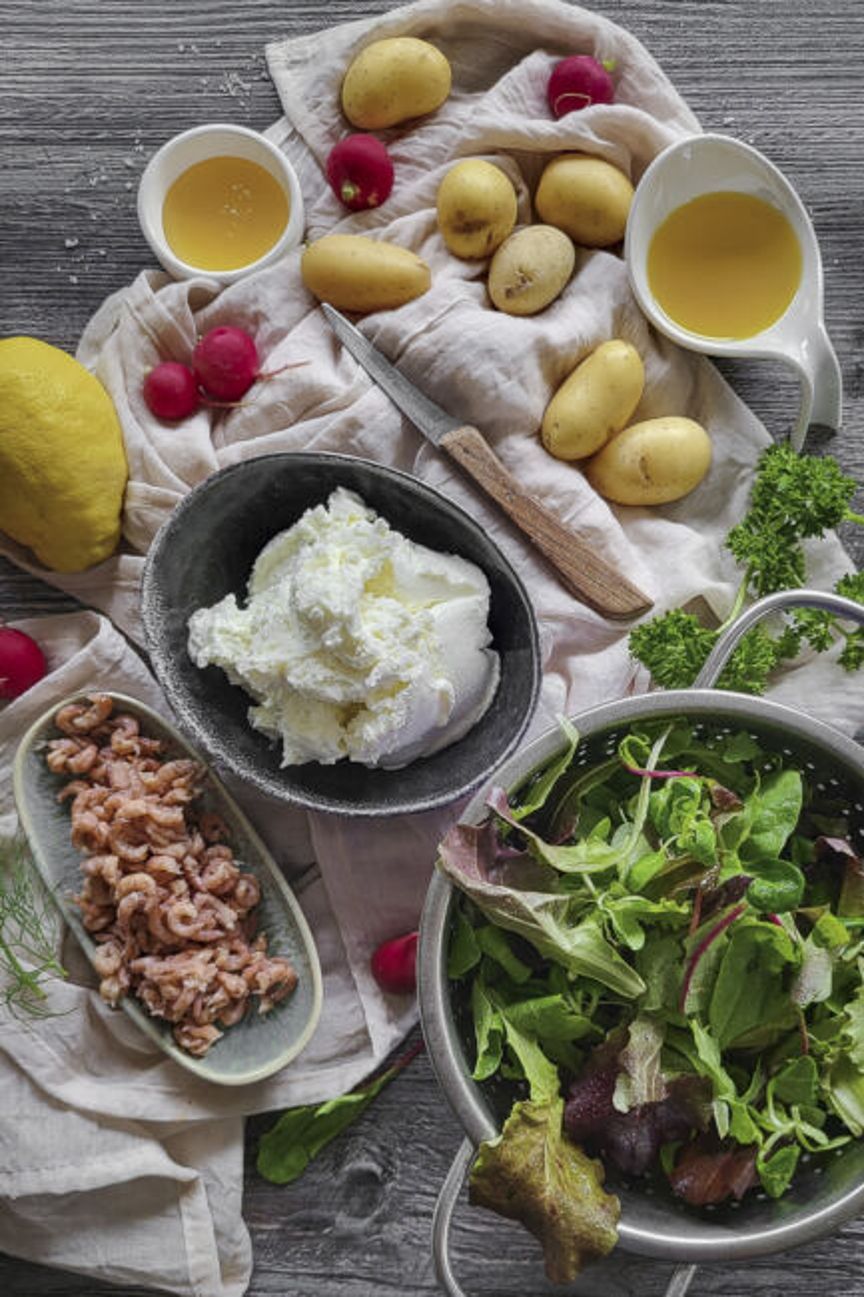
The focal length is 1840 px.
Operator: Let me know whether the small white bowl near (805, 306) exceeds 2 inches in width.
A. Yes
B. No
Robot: A. Yes
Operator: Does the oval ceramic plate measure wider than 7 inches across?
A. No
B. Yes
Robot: A. No
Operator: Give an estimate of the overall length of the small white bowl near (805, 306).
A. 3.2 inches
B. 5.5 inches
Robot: B. 5.5 inches
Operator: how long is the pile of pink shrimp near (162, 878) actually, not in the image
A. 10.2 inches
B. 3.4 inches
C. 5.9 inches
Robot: C. 5.9 inches
